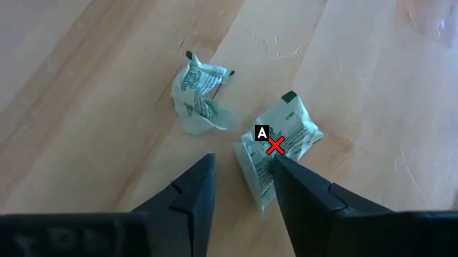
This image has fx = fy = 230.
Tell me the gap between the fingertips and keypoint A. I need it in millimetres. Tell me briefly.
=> From the fingertips, the distance to keypoint A comes to 16 millimeters.
